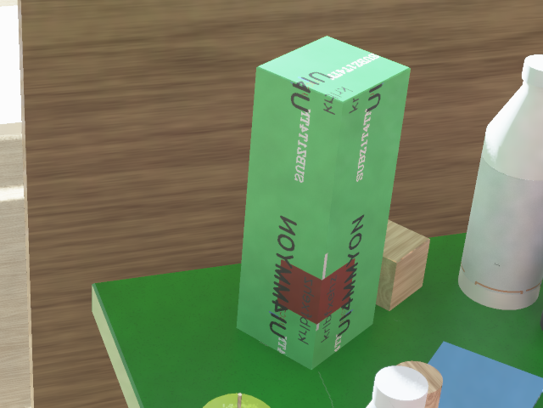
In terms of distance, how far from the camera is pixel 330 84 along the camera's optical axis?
793mm

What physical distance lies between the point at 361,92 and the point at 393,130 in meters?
0.064

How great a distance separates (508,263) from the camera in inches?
37.24

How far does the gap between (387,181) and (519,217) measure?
125 millimetres

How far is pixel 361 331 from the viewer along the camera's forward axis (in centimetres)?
92.6

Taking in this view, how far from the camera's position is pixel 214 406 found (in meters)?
0.764

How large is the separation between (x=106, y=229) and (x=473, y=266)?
422mm

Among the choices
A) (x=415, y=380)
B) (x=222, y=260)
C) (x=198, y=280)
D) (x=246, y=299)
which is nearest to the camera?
(x=415, y=380)

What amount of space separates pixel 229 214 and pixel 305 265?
430mm

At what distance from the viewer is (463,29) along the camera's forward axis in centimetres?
125.2

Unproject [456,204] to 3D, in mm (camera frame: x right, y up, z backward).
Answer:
(210, 0, -1373)

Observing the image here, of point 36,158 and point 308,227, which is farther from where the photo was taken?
point 36,158

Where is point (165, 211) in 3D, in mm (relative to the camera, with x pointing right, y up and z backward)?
(-109, -7, -1242)

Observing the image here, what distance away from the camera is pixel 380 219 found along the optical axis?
0.879 m

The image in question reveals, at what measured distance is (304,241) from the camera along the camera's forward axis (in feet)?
2.755

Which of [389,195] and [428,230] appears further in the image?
[428,230]

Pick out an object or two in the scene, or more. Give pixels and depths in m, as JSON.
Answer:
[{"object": "box", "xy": [318, 196], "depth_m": 0.815}]

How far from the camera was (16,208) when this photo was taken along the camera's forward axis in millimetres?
2389
